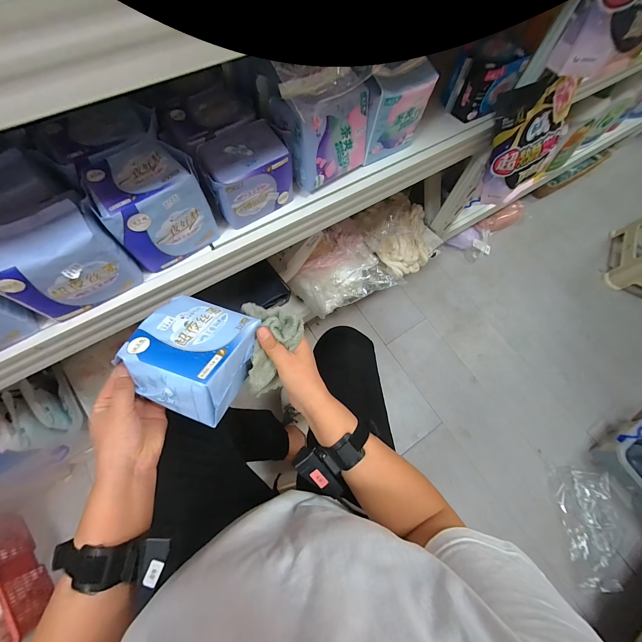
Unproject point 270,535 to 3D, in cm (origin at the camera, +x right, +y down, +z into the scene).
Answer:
(-5.4, 22.7, 30.7)

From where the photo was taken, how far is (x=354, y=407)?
0.506 metres

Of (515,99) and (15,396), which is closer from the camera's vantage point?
(515,99)

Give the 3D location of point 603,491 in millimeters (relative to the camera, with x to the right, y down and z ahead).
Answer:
(825, 497, 851)

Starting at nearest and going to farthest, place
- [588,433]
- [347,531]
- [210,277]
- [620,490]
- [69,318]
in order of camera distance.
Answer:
[347,531] < [69,318] < [210,277] < [620,490] < [588,433]

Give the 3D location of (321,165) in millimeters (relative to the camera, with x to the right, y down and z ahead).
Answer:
(0, -244, 457)

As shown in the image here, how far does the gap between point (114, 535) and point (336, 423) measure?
9.82 inches

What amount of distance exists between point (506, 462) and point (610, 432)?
31.1 centimetres

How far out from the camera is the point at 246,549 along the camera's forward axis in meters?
0.284

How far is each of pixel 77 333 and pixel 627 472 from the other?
4.274 feet

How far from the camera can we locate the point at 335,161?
470mm

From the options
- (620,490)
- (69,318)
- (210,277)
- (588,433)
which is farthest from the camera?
(588,433)

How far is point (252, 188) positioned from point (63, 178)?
0.220 m

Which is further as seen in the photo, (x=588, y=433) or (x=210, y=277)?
(x=588, y=433)

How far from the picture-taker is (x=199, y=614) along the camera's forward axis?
8.63 inches

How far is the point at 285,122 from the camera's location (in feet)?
1.374

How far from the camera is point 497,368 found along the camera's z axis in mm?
1037

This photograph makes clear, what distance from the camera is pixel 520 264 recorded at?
1176 mm

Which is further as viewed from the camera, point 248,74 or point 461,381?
point 461,381

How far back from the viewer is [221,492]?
52.2 centimetres

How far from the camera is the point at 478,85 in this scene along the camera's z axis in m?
0.510

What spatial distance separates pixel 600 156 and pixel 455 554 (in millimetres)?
1638

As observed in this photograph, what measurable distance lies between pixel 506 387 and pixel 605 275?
1.966 feet
